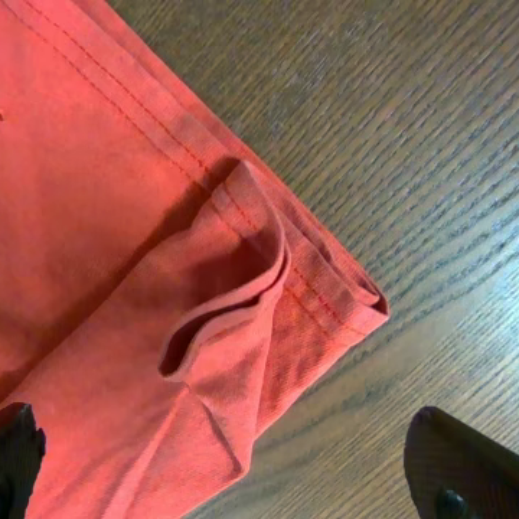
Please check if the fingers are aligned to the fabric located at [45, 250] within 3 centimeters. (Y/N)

N

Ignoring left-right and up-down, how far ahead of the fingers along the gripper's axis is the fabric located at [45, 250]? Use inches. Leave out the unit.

3.0

